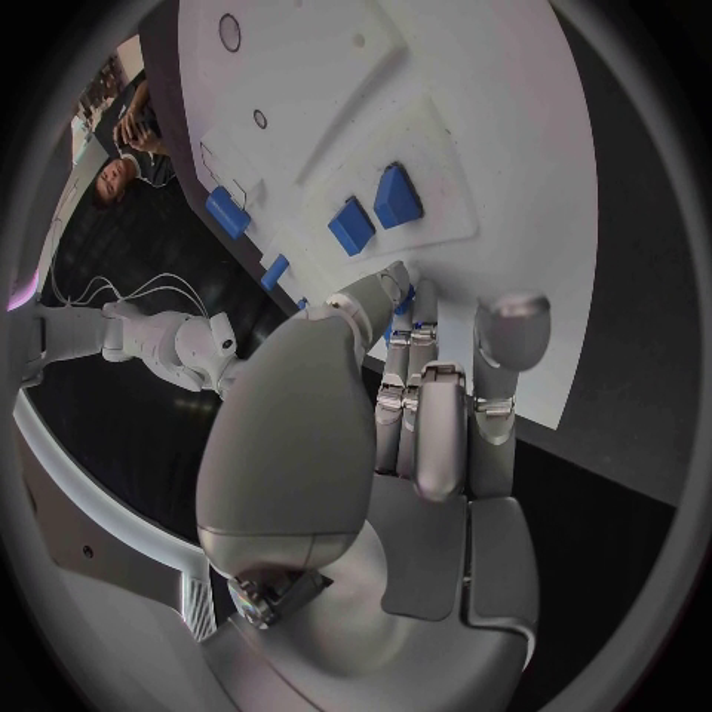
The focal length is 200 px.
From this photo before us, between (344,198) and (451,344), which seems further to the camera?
(451,344)

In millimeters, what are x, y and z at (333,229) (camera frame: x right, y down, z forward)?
(-15, -59, 107)

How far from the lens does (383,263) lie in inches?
5.58

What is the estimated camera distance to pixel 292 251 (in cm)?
20.7

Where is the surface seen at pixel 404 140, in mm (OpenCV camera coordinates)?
(18, -69, 61)

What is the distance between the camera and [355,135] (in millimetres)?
76

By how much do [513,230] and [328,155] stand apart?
0.333 ft

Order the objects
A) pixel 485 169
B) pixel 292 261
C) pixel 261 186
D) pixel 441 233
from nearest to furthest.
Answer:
1. pixel 485 169
2. pixel 441 233
3. pixel 261 186
4. pixel 292 261

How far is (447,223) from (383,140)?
4.1cm

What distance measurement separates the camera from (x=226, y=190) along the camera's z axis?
0.628ft

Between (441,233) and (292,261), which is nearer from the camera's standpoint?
(441,233)

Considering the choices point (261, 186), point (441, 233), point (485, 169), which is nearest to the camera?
point (485, 169)

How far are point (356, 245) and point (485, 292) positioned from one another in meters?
0.08

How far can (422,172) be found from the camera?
0.07 m

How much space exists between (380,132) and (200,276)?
79.9cm

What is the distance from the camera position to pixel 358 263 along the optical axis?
161 millimetres

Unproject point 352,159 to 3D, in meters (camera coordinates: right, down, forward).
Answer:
(-0.003, -0.078, 0.082)

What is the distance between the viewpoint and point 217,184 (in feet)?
0.66

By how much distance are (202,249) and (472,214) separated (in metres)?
0.79

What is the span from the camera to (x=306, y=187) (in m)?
0.13

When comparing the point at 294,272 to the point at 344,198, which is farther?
the point at 294,272

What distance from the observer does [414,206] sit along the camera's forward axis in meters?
0.08
